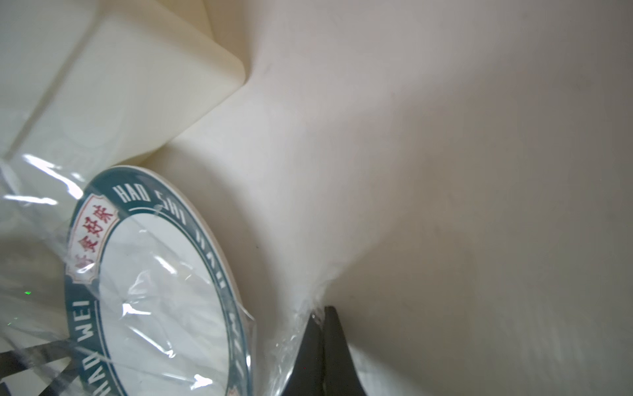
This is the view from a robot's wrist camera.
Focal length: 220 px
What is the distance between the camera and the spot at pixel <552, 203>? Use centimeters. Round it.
Maybe 7cm.
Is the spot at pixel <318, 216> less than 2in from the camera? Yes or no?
no
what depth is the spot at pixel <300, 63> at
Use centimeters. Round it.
9cm.
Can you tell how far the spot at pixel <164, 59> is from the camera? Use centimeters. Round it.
The depth is 7cm.
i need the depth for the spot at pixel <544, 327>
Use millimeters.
I'd estimate 69mm.
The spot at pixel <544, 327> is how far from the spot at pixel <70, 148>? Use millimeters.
About 206mm, straight-line.
